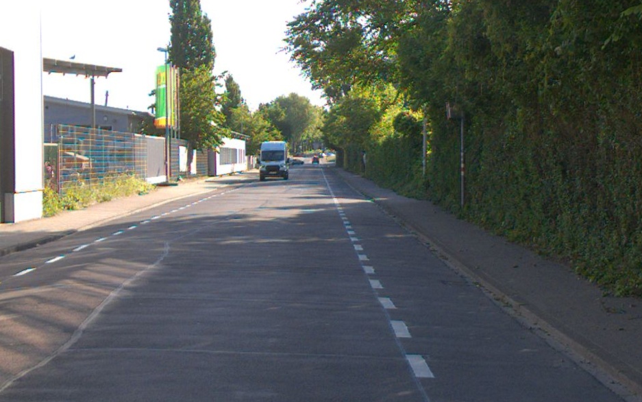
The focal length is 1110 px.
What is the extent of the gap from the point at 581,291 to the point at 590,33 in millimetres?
2728

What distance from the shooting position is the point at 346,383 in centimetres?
735

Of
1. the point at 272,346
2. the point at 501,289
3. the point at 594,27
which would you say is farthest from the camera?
the point at 501,289

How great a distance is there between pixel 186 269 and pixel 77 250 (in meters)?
4.54

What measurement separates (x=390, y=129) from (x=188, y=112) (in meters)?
18.4

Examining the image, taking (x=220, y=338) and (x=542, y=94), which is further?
(x=542, y=94)

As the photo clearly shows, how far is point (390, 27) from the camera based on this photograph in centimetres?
3032

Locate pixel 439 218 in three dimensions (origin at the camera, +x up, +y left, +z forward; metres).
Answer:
(-0.38, -2.78, 25.97)

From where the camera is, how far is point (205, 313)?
1042 cm

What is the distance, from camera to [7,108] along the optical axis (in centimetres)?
2899

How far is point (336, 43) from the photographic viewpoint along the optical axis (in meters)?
34.5

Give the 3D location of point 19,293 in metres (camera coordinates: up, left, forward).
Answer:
(-0.96, 3.32, 12.27)

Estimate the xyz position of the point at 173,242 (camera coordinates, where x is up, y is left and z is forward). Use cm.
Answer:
(-66, 245, 1843)

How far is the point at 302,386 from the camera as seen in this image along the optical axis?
7.13 meters

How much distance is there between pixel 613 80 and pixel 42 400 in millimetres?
8716

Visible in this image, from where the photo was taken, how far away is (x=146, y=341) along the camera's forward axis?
8.79 meters

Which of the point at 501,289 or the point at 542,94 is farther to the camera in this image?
the point at 542,94

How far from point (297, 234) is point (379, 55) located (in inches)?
522

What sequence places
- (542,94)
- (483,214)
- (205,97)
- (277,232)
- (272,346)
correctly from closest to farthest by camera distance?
1. (272,346)
2. (542,94)
3. (277,232)
4. (483,214)
5. (205,97)

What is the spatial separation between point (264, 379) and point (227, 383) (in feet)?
0.99

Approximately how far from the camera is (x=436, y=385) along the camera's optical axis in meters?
7.28

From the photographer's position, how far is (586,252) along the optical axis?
15518mm

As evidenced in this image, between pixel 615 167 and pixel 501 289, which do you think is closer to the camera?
pixel 501 289
